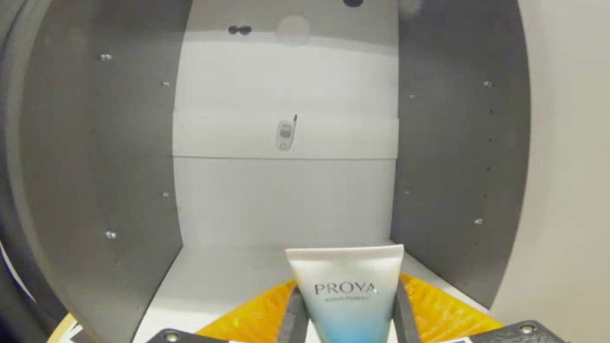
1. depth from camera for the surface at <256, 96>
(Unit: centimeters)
45.7
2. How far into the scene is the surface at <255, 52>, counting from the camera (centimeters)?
44.3
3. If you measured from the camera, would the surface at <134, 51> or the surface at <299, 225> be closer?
surface at <134, 51>
